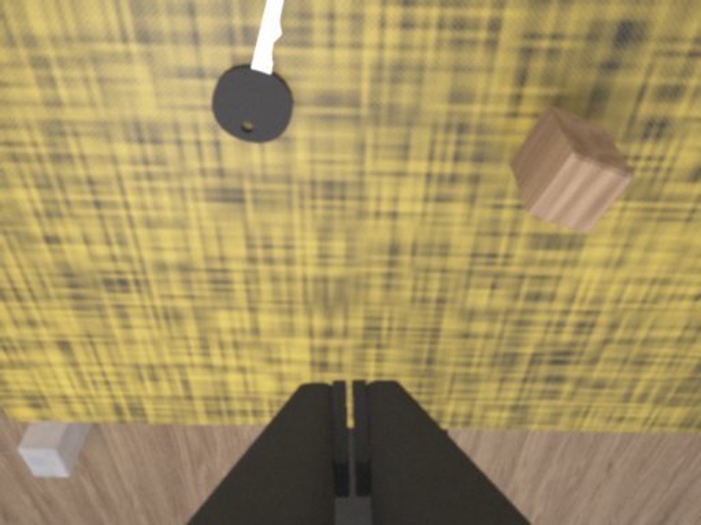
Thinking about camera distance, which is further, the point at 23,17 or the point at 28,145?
the point at 28,145

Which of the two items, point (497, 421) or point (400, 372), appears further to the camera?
point (497, 421)

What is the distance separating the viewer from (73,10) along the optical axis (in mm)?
182

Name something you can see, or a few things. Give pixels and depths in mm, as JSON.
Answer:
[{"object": "key", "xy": [255, 90], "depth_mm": 195}, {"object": "block", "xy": [568, 170], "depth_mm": 179}]

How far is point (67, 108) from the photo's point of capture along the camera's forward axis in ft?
0.667

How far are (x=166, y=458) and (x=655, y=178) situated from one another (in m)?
1.737

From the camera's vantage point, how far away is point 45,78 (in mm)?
196

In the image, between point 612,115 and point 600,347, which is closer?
point 612,115

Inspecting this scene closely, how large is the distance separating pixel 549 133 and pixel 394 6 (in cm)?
6.3

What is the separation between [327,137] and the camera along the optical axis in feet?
0.688

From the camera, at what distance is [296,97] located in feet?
0.657

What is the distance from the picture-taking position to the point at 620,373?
29.3cm

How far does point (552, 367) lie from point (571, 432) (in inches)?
58.57

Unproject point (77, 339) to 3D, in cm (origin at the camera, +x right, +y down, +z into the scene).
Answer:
(-12.6, 3.6, 27.9)

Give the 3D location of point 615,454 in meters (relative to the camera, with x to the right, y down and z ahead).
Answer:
(0.745, 0.541, 1.698)

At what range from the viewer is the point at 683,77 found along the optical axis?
195 mm

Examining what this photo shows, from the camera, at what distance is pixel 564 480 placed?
179.1 cm

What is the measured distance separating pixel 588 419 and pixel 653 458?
64.79 inches
